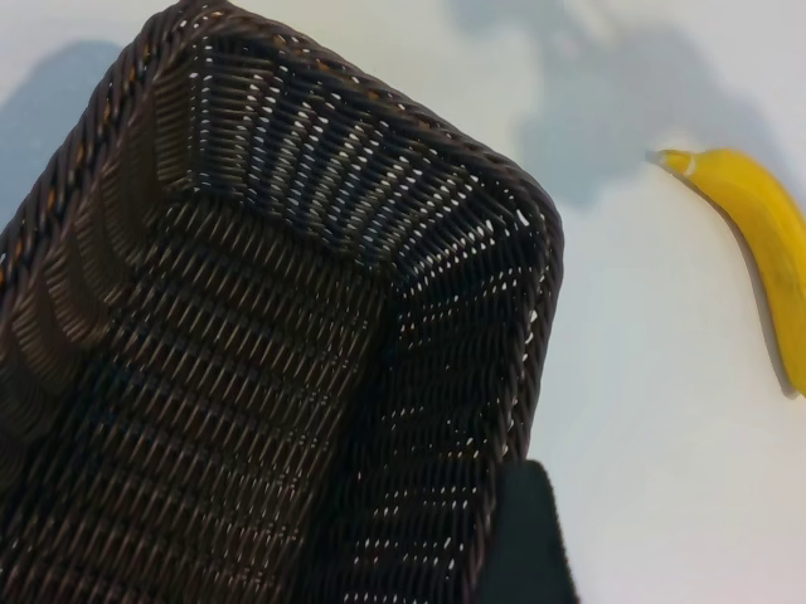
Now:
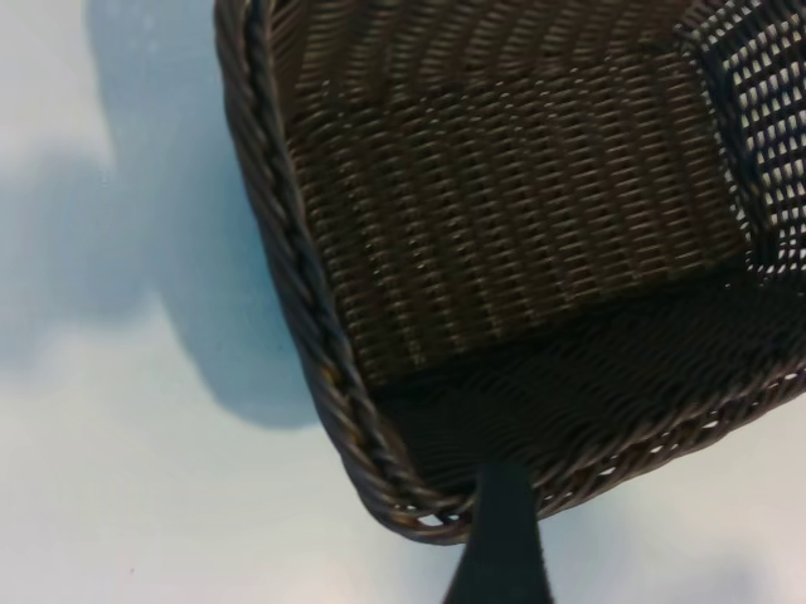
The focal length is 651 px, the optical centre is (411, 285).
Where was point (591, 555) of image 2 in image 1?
out of view
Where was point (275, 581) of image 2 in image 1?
out of view
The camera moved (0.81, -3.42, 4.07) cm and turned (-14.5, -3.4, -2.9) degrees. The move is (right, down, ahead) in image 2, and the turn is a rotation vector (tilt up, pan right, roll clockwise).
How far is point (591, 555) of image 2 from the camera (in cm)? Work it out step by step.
Same point in image 1: out of view, so can't triangulate
Depth by eye ≈ 33.6 cm
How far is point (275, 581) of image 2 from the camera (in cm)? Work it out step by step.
Same point in image 1: out of view, so can't triangulate
Depth by eye ≈ 27.6 cm
